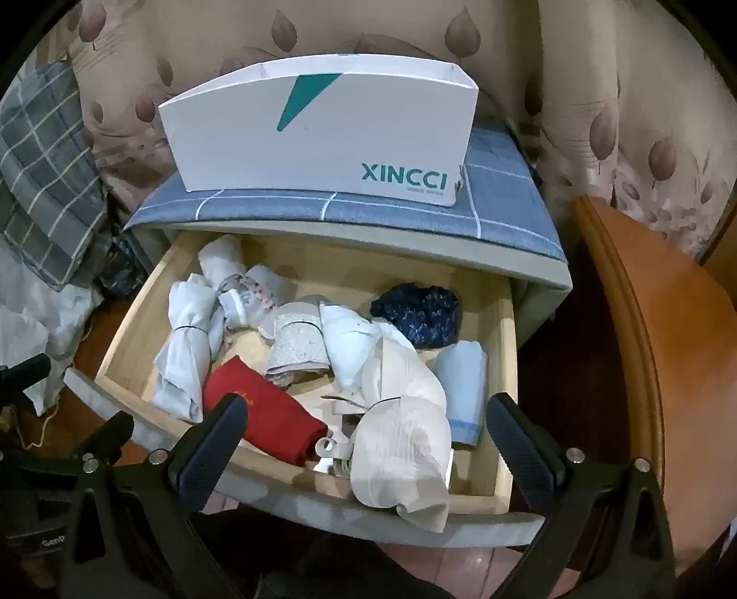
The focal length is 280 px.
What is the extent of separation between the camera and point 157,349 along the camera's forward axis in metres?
0.288

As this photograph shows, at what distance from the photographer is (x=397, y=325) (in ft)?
0.967

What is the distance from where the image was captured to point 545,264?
0.205 meters

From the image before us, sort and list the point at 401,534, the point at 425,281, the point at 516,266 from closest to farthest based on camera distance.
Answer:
the point at 401,534 < the point at 516,266 < the point at 425,281

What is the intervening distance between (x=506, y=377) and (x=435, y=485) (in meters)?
0.130

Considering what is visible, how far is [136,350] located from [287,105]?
0.303 metres

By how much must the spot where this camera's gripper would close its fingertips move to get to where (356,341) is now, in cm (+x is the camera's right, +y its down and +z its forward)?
(-1.2, -1.0, 14.1)

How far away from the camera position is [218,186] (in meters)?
0.243

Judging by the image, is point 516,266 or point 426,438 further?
point 516,266

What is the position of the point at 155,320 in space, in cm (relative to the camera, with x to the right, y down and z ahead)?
(-26.1, 0.8, 28.0)

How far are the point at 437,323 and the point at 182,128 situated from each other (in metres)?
0.330

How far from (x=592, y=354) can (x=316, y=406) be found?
0.305 m

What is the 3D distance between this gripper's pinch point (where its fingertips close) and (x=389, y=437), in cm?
4.7

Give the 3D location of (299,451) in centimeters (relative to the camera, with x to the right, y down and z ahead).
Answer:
(-5.4, 11.0, 20.2)

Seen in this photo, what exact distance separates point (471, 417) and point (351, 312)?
155 millimetres

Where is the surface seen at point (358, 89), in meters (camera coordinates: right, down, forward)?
(-0.006, -0.155, 0.152)

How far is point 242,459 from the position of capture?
177 mm

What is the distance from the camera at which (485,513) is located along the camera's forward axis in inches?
6.23

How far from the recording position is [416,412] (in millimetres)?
178

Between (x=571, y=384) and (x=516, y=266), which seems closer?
(x=516, y=266)

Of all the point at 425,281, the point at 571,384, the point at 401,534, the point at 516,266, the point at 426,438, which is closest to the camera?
the point at 401,534

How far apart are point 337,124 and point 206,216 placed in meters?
0.145

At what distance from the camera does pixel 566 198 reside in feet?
1.064

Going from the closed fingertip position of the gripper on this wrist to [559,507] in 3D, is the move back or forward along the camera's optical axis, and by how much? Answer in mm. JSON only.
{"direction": "back", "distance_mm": 84}

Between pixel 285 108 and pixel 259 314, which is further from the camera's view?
pixel 259 314

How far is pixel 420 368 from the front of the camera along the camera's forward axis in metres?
0.224

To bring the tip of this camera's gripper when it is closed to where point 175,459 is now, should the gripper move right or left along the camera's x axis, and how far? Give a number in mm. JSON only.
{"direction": "left", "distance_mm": 57}
